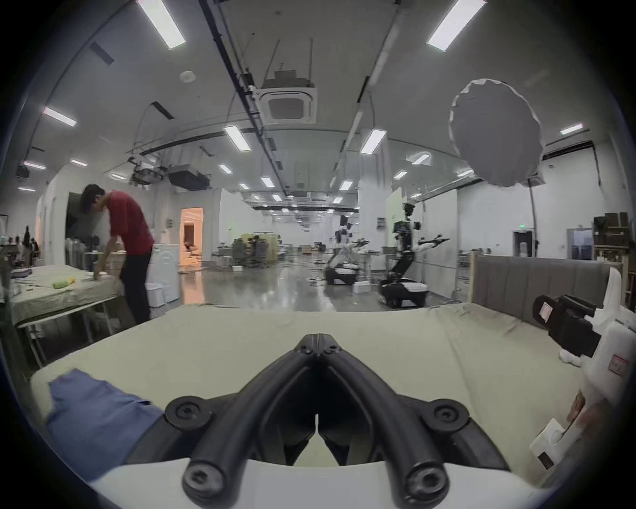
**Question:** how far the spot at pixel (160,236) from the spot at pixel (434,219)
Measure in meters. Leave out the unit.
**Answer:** 8.483

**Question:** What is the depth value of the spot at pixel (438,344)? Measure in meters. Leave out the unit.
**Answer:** 0.603

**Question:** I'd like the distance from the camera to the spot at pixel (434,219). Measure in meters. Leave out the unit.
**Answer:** 2.980

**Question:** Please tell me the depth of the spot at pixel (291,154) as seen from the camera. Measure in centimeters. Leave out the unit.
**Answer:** 717.6

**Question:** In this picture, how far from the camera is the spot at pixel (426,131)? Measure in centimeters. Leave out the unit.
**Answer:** 516.4

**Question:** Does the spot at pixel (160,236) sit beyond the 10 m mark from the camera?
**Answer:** No

